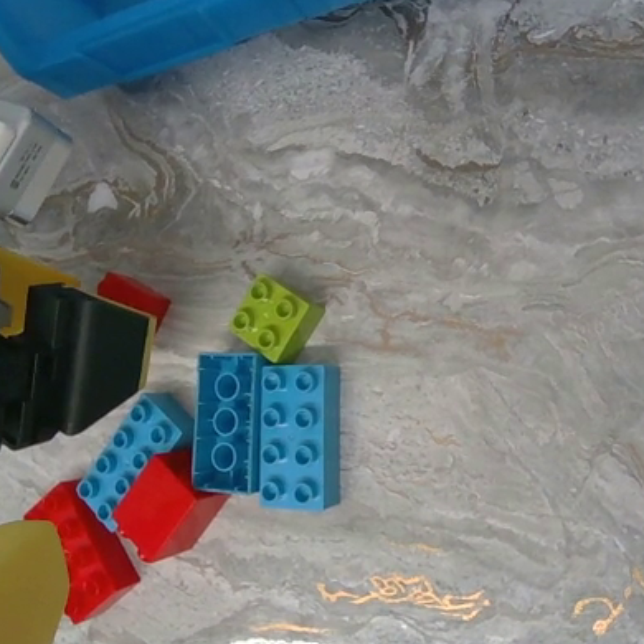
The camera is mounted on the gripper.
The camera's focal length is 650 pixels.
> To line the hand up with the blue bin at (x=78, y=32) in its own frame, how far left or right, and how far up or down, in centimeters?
Left 13.8 centimeters, up 5.7 centimeters
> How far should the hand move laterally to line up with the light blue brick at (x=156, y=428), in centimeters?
Left 9.6 centimeters
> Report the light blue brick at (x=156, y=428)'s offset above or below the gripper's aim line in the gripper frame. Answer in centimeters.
Down 11.6 centimeters
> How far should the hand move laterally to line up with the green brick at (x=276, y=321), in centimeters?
Left 3.6 centimeters
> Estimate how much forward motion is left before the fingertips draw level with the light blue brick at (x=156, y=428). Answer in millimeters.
~185 millimeters
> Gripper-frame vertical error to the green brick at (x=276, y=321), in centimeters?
Down 6.4 centimeters
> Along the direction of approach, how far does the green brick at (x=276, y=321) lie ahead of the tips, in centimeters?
~19.7 centimeters
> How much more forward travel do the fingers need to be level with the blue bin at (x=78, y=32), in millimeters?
~278 millimeters
